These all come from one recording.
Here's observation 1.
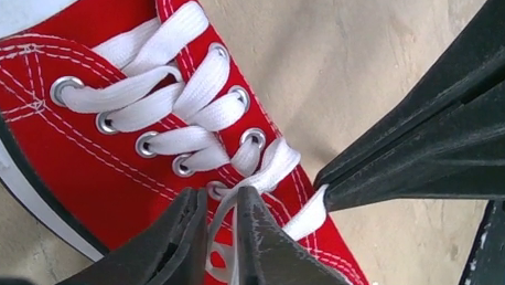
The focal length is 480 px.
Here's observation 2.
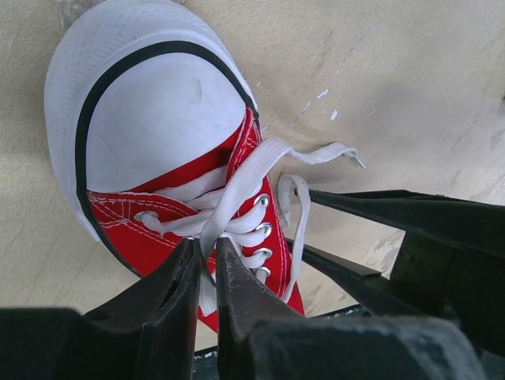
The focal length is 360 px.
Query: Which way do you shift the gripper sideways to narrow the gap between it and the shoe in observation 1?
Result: Left
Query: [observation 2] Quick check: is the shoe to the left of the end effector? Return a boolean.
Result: True
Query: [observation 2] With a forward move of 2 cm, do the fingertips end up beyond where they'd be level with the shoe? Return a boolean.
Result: True
